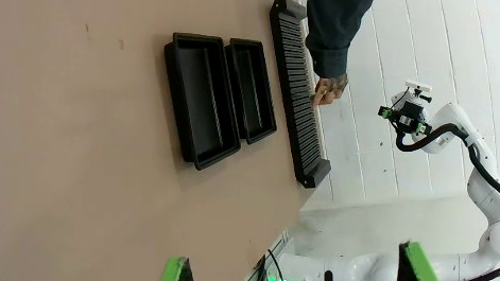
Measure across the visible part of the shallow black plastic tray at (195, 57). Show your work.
Actual span ≈ 19.2 cm
Edges: (191, 34), (213, 163)
Span in the image = √((213 - 191)² + (163 - 34)²) = 131 px
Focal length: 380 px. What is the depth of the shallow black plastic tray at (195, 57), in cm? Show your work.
Distance from the camera = focal length × actual span / span in the image = 380 × 19.2 / 131 = 55.7 cm
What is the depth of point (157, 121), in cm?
47.5
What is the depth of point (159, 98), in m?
0.483
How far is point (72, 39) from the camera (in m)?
0.341
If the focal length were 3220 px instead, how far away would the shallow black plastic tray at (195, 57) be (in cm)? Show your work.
Distance from the camera = focal length × actual span / span in the image = 3220 × 19.2 / 131 = 471.9 cm
